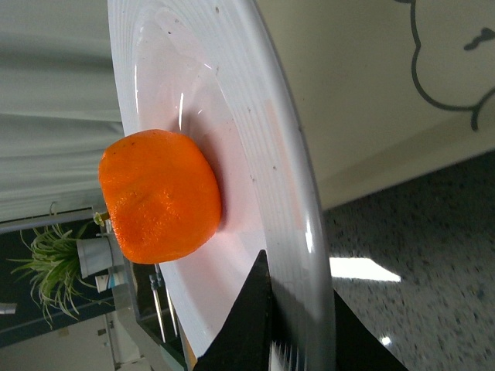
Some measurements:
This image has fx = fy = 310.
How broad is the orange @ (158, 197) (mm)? approx. 52 mm
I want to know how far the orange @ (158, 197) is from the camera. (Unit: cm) approx. 13.8 cm
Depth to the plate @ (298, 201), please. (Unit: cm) approx. 5.8 cm
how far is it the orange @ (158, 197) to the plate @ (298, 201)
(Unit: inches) approx. 3.7 in
